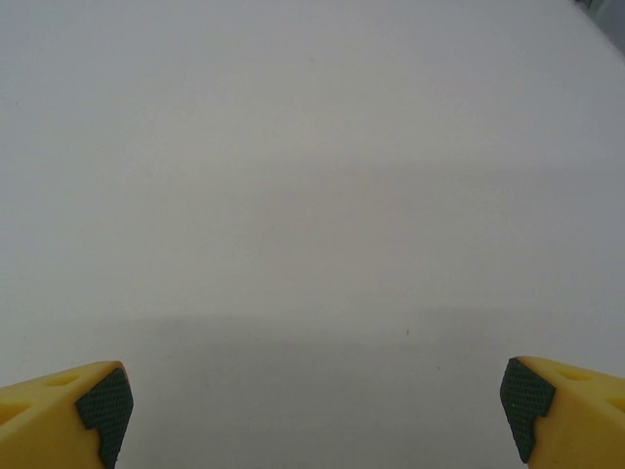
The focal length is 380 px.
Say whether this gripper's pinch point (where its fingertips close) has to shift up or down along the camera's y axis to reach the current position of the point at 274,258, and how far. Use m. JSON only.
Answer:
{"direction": "up", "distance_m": 0.026}

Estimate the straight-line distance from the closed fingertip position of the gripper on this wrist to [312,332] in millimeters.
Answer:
45

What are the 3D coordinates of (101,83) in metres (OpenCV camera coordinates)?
(-0.121, -0.085, 0.214)

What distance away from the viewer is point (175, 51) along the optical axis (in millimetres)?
238

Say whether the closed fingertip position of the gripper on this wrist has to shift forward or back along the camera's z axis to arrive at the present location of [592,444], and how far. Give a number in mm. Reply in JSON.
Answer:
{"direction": "back", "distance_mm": 27}

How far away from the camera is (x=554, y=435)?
0.250 feet

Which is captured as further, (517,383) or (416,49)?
(416,49)

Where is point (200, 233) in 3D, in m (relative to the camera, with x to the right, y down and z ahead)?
(-0.048, 0.000, 0.160)

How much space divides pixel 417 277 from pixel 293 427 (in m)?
0.074

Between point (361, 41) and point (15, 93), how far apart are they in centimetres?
21.0

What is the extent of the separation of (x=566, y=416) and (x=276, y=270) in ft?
0.342

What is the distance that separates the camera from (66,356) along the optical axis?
0.419ft

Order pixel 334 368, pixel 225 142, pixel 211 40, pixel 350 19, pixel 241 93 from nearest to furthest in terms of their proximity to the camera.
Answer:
1. pixel 334 368
2. pixel 225 142
3. pixel 241 93
4. pixel 211 40
5. pixel 350 19

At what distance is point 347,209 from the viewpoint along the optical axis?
0.568ft

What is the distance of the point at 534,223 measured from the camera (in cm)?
17.6

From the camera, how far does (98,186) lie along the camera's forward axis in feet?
0.562

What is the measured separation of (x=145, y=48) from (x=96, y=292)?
0.561 ft

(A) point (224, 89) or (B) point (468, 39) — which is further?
(B) point (468, 39)

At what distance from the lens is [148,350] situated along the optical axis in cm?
13.1

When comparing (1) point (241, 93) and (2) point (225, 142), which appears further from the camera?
(1) point (241, 93)

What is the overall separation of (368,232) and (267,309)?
56 mm

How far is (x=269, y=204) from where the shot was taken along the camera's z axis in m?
0.172

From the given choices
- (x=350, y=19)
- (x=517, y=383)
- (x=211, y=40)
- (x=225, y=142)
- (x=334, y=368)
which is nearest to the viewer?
(x=517, y=383)

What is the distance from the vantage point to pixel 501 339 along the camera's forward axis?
0.141m

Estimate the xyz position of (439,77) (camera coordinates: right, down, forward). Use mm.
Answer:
(80, -99, 241)

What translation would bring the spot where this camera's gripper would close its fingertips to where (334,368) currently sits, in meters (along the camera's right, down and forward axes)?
(0.006, 0.011, 0.037)

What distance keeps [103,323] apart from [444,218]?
14.6 cm
